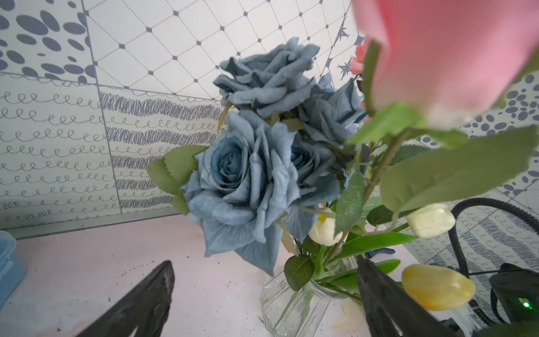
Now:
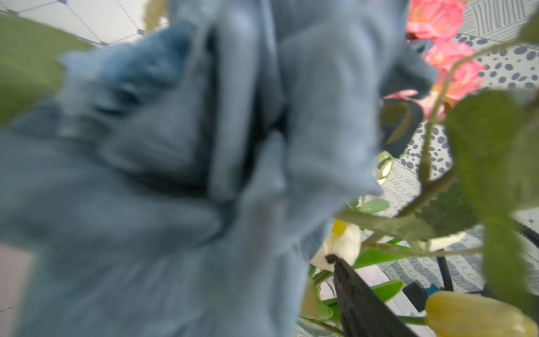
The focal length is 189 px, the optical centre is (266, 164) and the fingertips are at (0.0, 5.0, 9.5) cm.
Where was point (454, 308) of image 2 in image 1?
[417, 273]
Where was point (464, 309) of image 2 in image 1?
[423, 273]
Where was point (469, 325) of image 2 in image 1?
[424, 283]
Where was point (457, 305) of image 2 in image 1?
[419, 271]
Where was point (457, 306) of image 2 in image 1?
[419, 272]
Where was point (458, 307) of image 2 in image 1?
[419, 273]
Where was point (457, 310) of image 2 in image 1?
[418, 275]
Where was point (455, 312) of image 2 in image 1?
[417, 276]
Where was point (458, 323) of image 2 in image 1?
[418, 282]
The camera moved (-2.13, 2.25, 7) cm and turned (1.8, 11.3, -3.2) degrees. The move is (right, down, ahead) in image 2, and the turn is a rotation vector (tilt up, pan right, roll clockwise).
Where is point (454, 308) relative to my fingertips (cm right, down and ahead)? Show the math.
Match in image 1: (417, 273)
Lens distortion: small
With the camera's turn undone = (417, 273) rotated by (-1.8, -11.3, 3.2) degrees = (360, 274)
Parallax in x = 360 - 454 = -94 px
Pixels from centre = 360 - 266 = 94 px
Depth = (focal length × move right - pixels from centre × move ahead) / parallax = (189 × (-2.13) - 94 × 7) / (-94) = (-402.57 - 658) / (-94) = -1060.57 / (-94) = 11.3 cm
Right of the camera ≈ 11.4 cm
Down from the camera ≈ 8.1 cm
From the fingertips = (right, down, depth) - fingertips = (11.4, 8.1, 11.3) - (0.0, 5.0, 9.5) = (11.4, 3.1, 1.8) cm
Would closing now pinch that exact spot? no
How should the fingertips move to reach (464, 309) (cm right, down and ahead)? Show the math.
Match in image 1: (423, 273)
Lens distortion: small
With the camera's turn undone = (423, 273) rotated by (-1.8, -11.3, 3.2) degrees = (365, 274)
Parallax in x = 365 - 464 = -99 px
Pixels from centre = 365 - 266 = 99 px
Depth = (focal length × move right - pixels from centre × move ahead) / parallax = (189 × (-2.13) - 99 × 7) / (-99) = (-402.57 - 693) / (-99) = -1095.57 / (-99) = 11.1 cm
Right of the camera ≈ 11.7 cm
Down from the camera ≈ 8.0 cm
From the fingertips = (right, down, depth) - fingertips = (11.7, 8.0, 11.1) - (0.0, 5.0, 9.5) = (11.7, 3.0, 1.6) cm
Would closing now pinch that exact spot? no
